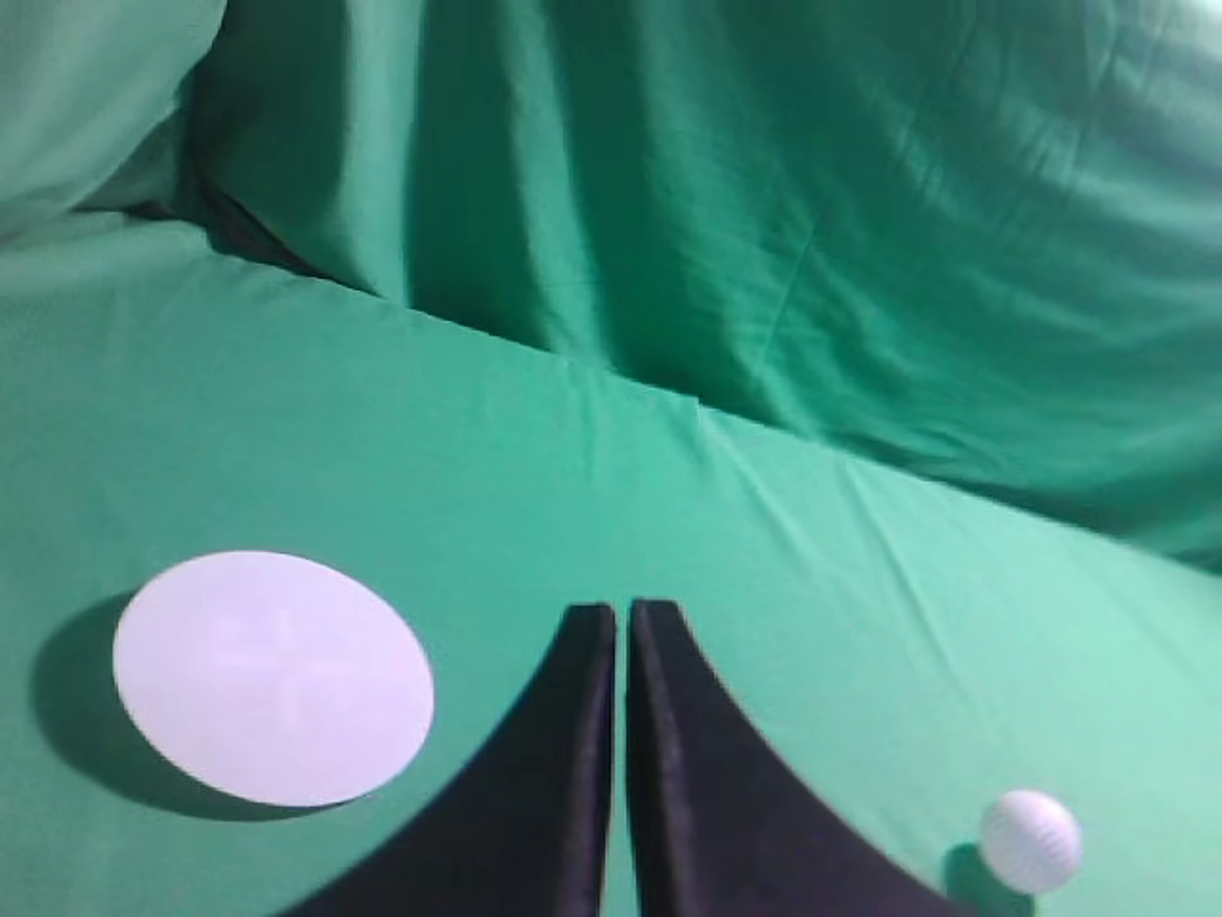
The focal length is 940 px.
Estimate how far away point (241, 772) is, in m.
0.309
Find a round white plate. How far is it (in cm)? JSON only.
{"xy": [264, 669], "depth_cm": 34.8}
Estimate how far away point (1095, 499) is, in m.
0.859
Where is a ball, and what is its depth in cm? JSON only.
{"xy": [1028, 831], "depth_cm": 39.1}
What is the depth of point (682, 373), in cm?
78.8
